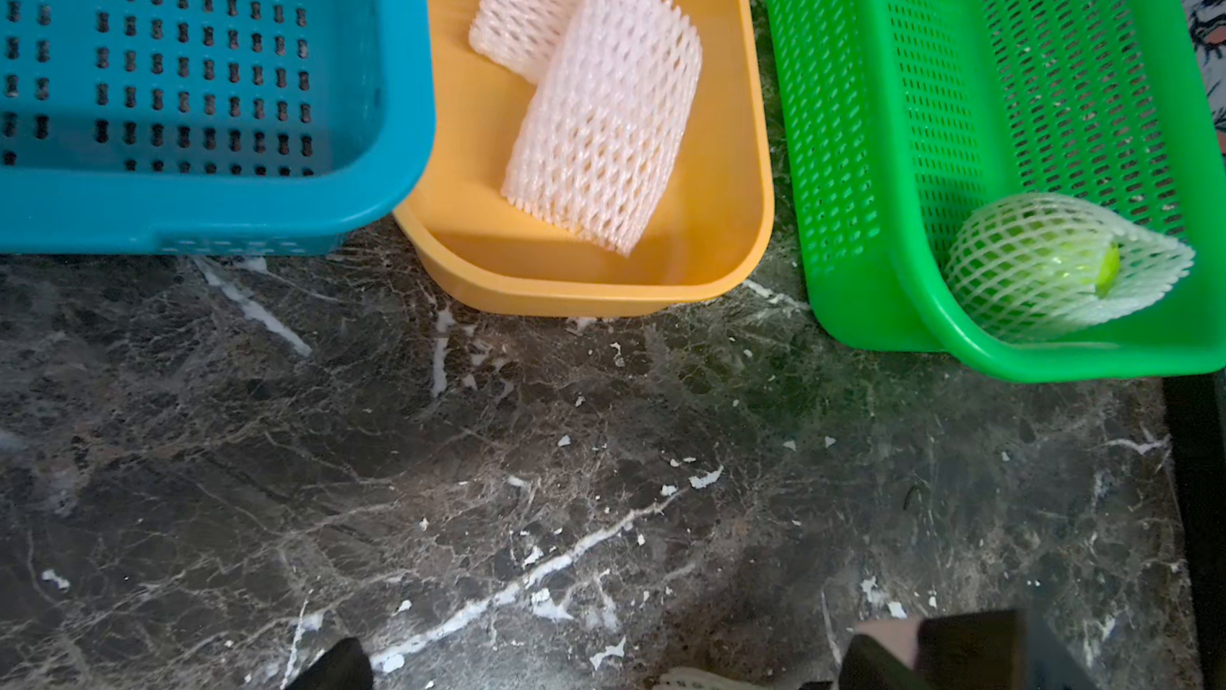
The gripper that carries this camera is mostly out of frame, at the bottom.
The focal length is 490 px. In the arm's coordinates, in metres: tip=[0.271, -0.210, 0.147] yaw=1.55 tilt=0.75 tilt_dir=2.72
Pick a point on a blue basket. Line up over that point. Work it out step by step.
Blue basket: pixel (153, 108)
Where the gripper would land: (499, 572)
Error right in the picture ≈ -0.149 m
Error up in the picture ≈ 0.178 m
Picture right, in the arm's axes = (cos(yaw), sin(yaw)) = (cos(1.55), sin(1.55)) = (0.021, 1.000)
Picture up, in the arm's axes = (-sin(yaw), cos(yaw)) = (-1.000, 0.021)
Move = error right × picture right + error up × picture up = -0.149 × (0.021, 1.000) + 0.178 × (-1.000, 0.021) = (-0.181, -0.145) m
Goal = tip + move = (0.271, -0.210) + (-0.181, -0.145) = (0.090, -0.355) m
Distance to move = √((-0.181)² + (-0.145)²) = 0.232 m
Already lined up (within 0.02 m)? 0.232 ≥ 0.02, so no
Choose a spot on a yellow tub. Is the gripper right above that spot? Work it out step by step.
Yellow tub: pixel (673, 271)
Where the gripper would land: (499, 572)
Error right in the picture ≈ 0.084 m
Error up in the picture ≈ 0.141 m
Picture right, in the arm's axes = (cos(yaw), sin(yaw)) = (cos(1.55), sin(1.55)) = (0.021, 1.000)
Picture up, in the arm's axes = (-sin(yaw), cos(yaw)) = (-1.000, 0.021)
Move = error right × picture right + error up × picture up = 0.084 × (0.021, 1.000) + 0.141 × (-1.000, 0.021) = (-0.139, 0.087) m
Goal = tip + move = (0.271, -0.210) + (-0.139, 0.087) = (0.132, -0.123) m
Distance to move = √((-0.139)² + 0.087²) = 0.164 m
Lined up (within 0.02 m)? 0.164 ≥ 0.02, so no
